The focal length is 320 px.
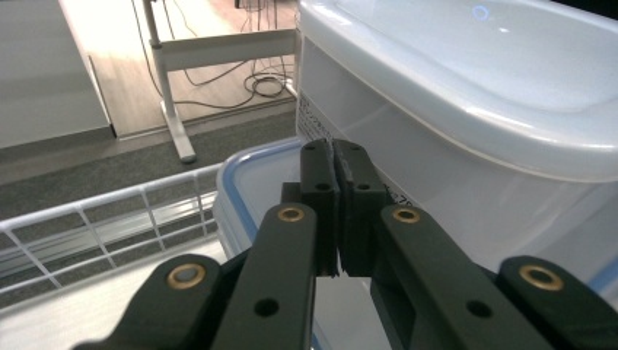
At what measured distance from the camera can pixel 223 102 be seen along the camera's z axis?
180.5 cm

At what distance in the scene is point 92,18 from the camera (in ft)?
7.692

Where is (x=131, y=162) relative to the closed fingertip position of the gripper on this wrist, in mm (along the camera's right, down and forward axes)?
(-781, -51, 1271)

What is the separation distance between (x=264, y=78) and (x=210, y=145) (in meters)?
0.722

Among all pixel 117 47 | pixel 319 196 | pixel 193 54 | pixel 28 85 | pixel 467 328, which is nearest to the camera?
pixel 467 328

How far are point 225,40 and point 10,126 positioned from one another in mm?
938

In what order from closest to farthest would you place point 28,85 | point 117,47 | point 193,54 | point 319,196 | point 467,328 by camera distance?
1. point 467,328
2. point 319,196
3. point 28,85
4. point 193,54
5. point 117,47

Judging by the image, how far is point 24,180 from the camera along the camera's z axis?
1.229 metres

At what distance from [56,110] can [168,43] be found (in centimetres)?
52.6

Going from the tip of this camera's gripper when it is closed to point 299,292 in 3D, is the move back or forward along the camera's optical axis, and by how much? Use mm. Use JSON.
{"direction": "back", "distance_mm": 52}

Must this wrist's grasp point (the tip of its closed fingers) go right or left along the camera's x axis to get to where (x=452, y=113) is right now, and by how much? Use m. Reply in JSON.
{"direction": "right", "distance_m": 0.038}

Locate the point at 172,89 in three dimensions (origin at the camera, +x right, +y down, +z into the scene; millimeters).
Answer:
(-786, -493, 1817)

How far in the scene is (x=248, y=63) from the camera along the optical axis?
213.7cm

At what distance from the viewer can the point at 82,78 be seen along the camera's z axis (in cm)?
124.5

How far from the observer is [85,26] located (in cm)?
222.9

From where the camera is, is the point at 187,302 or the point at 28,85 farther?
the point at 28,85

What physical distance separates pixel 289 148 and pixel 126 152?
4.850 ft

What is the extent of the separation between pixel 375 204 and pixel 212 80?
2.054m

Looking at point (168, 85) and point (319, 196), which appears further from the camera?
point (168, 85)

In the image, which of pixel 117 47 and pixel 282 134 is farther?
pixel 117 47

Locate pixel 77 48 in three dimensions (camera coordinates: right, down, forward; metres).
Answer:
(-0.860, -0.470, 1.166)

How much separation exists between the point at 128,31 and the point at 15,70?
54.53 inches

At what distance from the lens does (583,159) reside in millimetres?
82

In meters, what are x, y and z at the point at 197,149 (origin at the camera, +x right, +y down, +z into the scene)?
(-0.529, -0.122, 1.498)

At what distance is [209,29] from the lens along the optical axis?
77.77 inches

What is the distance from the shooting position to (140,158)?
1.405m

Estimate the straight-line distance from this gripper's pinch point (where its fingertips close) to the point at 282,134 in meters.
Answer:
1.588
